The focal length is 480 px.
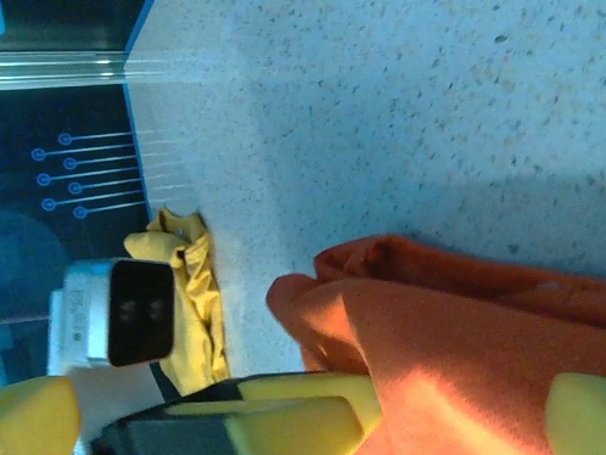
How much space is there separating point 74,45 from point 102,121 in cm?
11.5

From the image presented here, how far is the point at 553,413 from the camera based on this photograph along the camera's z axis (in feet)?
0.304

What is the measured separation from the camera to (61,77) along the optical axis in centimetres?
68.9

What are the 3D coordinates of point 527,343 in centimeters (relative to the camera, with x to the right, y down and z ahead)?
(6.0, 3.1, 12.7)

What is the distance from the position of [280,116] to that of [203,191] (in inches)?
7.19

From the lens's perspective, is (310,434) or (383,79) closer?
(310,434)

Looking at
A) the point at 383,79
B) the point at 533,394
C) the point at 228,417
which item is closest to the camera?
the point at 533,394

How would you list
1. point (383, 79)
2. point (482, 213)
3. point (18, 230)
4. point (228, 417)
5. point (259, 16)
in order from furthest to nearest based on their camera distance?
point (18, 230) > point (259, 16) > point (383, 79) > point (482, 213) > point (228, 417)

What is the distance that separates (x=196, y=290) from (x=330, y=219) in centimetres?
23.8

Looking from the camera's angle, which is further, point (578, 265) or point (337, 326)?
point (337, 326)

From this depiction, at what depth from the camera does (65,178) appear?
0.699 meters

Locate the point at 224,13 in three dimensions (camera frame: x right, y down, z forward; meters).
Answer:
(-0.056, -0.153, 0.338)

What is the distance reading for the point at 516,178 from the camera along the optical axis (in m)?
0.157

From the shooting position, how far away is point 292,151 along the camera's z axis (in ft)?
0.942

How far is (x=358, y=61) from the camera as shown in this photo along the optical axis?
21.8cm

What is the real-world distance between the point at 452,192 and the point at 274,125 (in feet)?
0.491

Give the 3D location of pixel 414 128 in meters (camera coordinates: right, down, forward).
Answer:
(0.046, -0.041, 0.195)

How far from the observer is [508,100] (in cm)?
15.5

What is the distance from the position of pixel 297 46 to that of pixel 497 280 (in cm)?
16.7

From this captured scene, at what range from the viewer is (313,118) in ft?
0.856

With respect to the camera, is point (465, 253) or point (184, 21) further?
point (184, 21)

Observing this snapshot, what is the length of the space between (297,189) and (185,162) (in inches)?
9.24

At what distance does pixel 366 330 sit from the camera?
0.162 m
